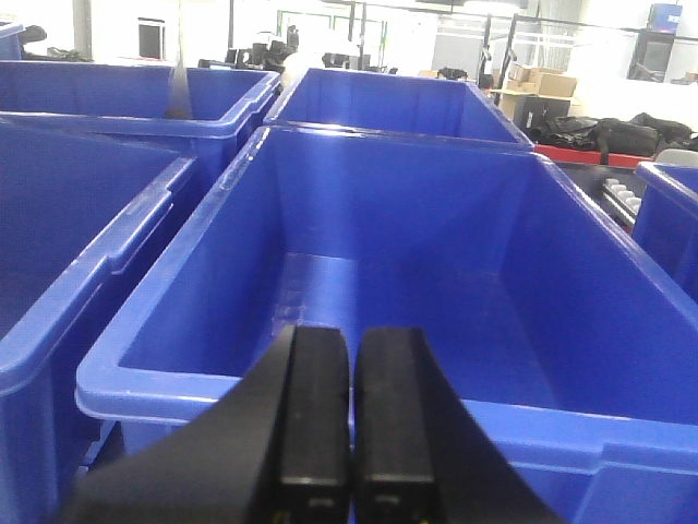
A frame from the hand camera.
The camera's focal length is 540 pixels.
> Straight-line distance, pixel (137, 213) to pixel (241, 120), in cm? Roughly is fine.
Approx. 22 cm.
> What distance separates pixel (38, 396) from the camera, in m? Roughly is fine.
Approx. 0.29 m.
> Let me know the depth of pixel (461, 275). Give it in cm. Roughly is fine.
Approx. 70 cm.
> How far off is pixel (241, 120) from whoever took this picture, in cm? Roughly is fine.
Approx. 60 cm.
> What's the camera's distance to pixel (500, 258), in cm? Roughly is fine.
Approx. 70 cm.
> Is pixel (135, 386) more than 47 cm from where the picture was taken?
No.
